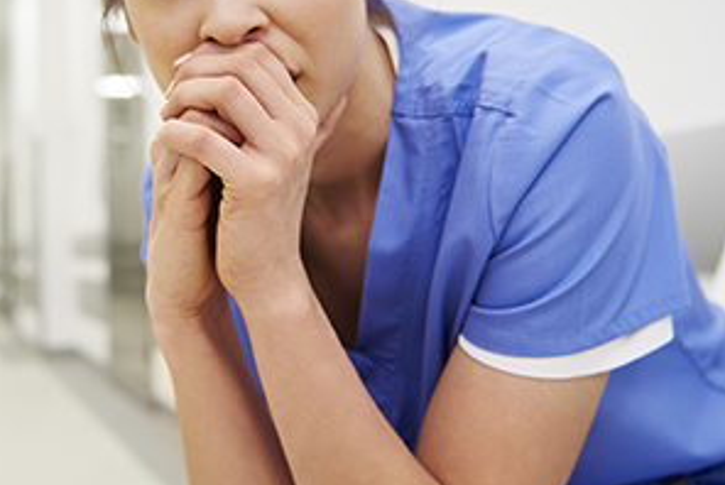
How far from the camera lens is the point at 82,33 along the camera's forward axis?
252 inches

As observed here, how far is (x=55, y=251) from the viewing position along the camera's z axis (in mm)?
7322

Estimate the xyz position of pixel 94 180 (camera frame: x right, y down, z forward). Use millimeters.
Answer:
(-1991, -462, 6248)

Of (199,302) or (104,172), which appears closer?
(199,302)

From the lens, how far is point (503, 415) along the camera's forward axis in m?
0.82

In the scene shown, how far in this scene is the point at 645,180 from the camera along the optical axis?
35.1 inches

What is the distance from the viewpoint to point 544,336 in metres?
0.82

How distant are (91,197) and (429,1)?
15.0 feet

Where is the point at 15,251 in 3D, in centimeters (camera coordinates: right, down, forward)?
(-426, 11, 1028)

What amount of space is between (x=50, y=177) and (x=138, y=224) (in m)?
2.65

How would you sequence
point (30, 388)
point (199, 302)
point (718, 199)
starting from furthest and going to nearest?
point (30, 388) → point (718, 199) → point (199, 302)

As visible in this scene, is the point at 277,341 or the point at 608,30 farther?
the point at 608,30

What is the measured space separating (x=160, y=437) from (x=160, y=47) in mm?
3257

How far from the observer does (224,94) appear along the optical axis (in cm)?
77

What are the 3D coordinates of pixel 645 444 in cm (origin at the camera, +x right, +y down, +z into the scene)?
(29, 21, 97)

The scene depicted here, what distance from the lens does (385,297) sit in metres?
1.00

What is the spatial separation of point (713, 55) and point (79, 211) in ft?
19.3

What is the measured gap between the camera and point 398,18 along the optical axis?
106 cm

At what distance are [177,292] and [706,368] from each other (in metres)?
0.59

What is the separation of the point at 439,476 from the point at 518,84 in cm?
39

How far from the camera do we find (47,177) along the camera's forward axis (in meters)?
7.24

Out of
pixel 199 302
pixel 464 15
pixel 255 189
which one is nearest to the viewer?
pixel 255 189

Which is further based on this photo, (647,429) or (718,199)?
(718,199)
